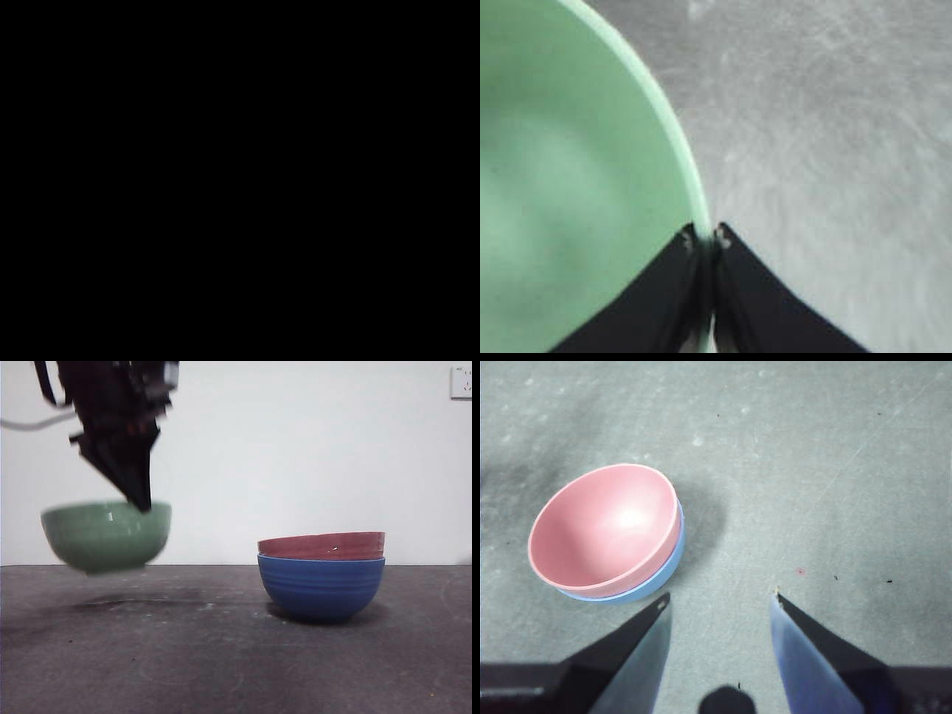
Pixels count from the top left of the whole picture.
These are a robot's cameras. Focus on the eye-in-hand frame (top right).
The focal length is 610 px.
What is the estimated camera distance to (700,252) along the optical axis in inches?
4.70

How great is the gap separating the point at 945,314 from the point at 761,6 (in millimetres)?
154

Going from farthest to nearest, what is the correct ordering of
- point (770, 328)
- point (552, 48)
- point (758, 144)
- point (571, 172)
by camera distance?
1. point (758, 144)
2. point (571, 172)
3. point (552, 48)
4. point (770, 328)

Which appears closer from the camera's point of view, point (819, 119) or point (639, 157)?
point (639, 157)

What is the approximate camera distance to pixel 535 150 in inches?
6.84

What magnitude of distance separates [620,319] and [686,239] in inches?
1.25

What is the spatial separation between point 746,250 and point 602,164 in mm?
65

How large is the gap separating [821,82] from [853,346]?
0.646 ft

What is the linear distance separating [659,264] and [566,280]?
7.4 centimetres

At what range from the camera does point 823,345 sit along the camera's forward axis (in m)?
0.085

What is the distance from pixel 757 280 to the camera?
104 millimetres

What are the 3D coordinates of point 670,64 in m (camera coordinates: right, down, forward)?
(-0.020, -0.050, 0.268)

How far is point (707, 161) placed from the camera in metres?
0.268

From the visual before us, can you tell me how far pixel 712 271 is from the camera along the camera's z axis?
117 mm

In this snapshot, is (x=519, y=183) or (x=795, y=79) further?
(x=795, y=79)

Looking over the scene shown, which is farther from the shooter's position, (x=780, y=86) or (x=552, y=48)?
(x=780, y=86)

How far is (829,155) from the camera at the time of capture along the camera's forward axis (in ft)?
0.882

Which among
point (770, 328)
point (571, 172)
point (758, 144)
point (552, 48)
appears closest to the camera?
point (770, 328)

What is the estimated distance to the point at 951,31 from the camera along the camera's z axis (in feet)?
0.880

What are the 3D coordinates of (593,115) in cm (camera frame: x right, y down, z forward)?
(-3.3, -1.6, 16.2)

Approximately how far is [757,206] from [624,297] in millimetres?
173

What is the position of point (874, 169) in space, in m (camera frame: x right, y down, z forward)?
(0.068, -0.003, 0.269)

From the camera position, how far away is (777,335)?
8.7 cm
